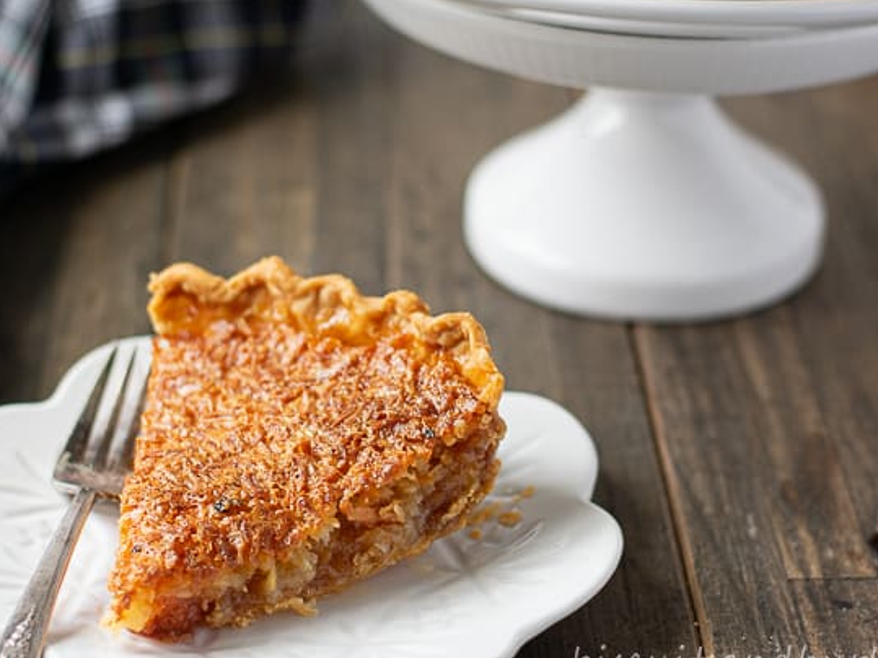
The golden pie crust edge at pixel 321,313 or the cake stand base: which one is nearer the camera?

The golden pie crust edge

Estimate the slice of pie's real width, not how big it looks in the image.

~3.8 inches

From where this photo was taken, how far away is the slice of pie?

~22.2 inches

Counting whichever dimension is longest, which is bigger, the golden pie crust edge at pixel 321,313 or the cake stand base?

The cake stand base

